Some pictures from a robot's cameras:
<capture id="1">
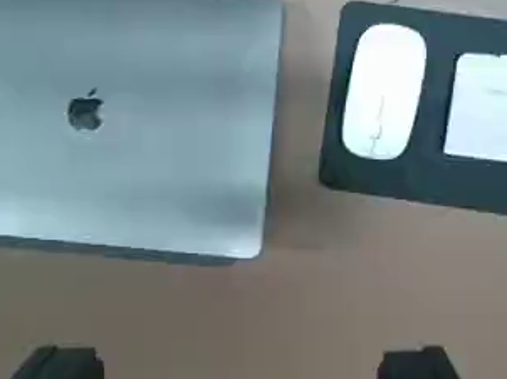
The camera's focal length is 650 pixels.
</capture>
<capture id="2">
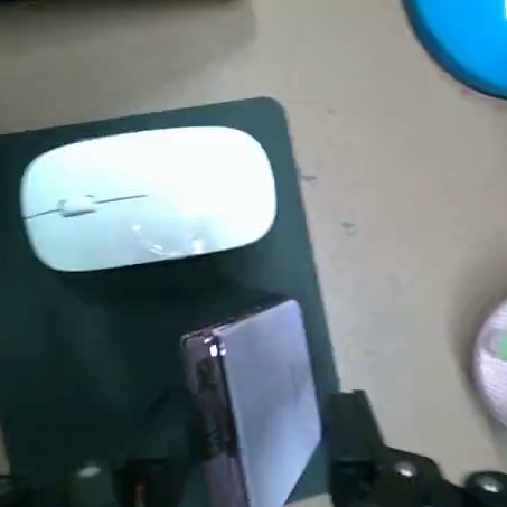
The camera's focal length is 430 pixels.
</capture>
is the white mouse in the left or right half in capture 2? Left
